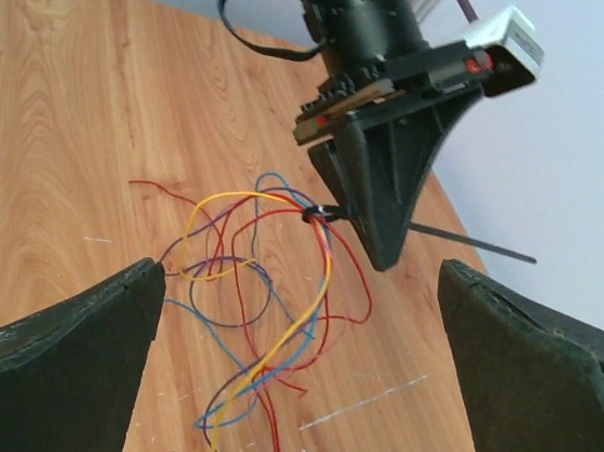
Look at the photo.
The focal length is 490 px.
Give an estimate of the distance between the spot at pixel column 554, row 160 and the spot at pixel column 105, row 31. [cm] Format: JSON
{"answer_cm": 57.2}
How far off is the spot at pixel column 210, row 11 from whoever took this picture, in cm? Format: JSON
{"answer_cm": 72.2}
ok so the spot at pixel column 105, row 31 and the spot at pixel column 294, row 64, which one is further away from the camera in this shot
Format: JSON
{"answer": "spot at pixel column 294, row 64"}
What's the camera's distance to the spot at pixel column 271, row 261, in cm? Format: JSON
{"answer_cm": 47.8}
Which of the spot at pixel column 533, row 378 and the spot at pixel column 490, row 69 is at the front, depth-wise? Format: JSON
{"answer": "spot at pixel column 533, row 378"}
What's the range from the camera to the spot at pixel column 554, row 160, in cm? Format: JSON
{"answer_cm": 61.5}
